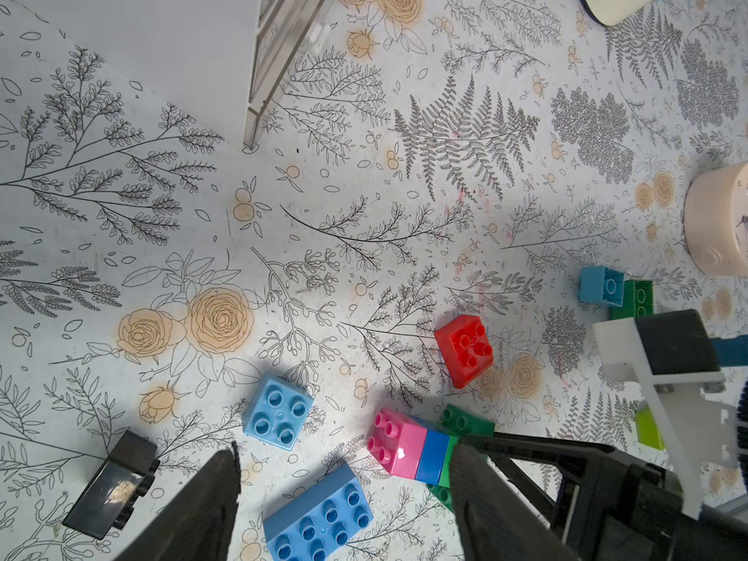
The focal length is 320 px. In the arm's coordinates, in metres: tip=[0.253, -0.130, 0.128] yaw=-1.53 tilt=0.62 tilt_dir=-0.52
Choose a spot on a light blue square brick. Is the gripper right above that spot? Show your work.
Light blue square brick: pixel (278, 413)
Where the gripper would land: (278, 379)
Offset right in the picture ≈ 0.000 m
Offset up in the picture ≈ -0.019 m
Picture right, in the arm's axes = (cos(yaw), sin(yaw)) = (cos(-1.53), sin(-1.53)) = (0.041, -0.999)
Picture up, in the arm's axes = (-sin(yaw), cos(yaw)) = (0.999, 0.041)
Move = offset right × picture right + offset up × picture up = 0.000 × (0.041, -0.999) + (-0.019) × (0.999, 0.041) = (-0.019, -0.001) m
Target = tip + move = (0.253, -0.130) + (-0.019, -0.001) = (0.234, -0.131) m
Length of the move = √((-0.019)² + (-0.001)²) = 0.019 m
Lined up (within 0.02 m)? 0.019 < 0.02, so yes
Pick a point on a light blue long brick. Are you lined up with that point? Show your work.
Light blue long brick: pixel (318, 514)
Where the gripper would land: (278, 379)
Offset right in the picture ≈ 0.026 m
Offset up in the picture ≈ -0.080 m
Picture right, in the arm's axes = (cos(yaw), sin(yaw)) = (cos(-1.53), sin(-1.53)) = (0.041, -0.999)
Picture up, in the arm's axes = (-sin(yaw), cos(yaw)) = (0.999, 0.041)
Move = offset right × picture right + offset up × picture up = 0.026 × (0.041, -0.999) + (-0.080) × (0.999, 0.041) = (-0.079, -0.029) m
Target = tip + move = (0.253, -0.130) + (-0.079, -0.029) = (0.174, -0.159) m
Length of the move = √((-0.079)² + (-0.029)²) = 0.084 m
Lined up (within 0.02 m)? 0.084 ≥ 0.02, so no
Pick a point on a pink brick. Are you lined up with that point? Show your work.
Pink brick: pixel (395, 444)
Where the gripper would land: (278, 379)
Offset right in the picture ≈ 0.074 m
Offset up in the picture ≈ -0.043 m
Picture right, in the arm's axes = (cos(yaw), sin(yaw)) = (cos(-1.53), sin(-1.53)) = (0.041, -0.999)
Picture up, in the arm's axes = (-sin(yaw), cos(yaw)) = (0.999, 0.041)
Move = offset right × picture right + offset up × picture up = 0.074 × (0.041, -0.999) + (-0.043) × (0.999, 0.041) = (-0.040, -0.076) m
Target = tip + move = (0.253, -0.130) + (-0.040, -0.076) = (0.213, -0.206) m
Length of the move = √((-0.040)² + (-0.076)²) = 0.086 m
Lined up (within 0.02 m)? 0.086 ≥ 0.02, so no
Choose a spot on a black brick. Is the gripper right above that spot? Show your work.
Black brick: pixel (113, 485)
Where the gripper would land: (278, 379)
Offset right in the picture ≈ -0.080 m
Offset up in the picture ≈ -0.037 m
Picture right, in the arm's axes = (cos(yaw), sin(yaw)) = (cos(-1.53), sin(-1.53)) = (0.041, -0.999)
Picture up, in the arm's axes = (-sin(yaw), cos(yaw)) = (0.999, 0.041)
Move = offset right × picture right + offset up × picture up = -0.080 × (0.041, -0.999) + (-0.037) × (0.999, 0.041) = (-0.040, 0.078) m
Target = tip + move = (0.253, -0.130) + (-0.040, 0.078) = (0.213, -0.052) m
Length of the move = √((-0.040)² + 0.078²) = 0.088 m
Lined up (within 0.02 m)? 0.088 ≥ 0.02, so no
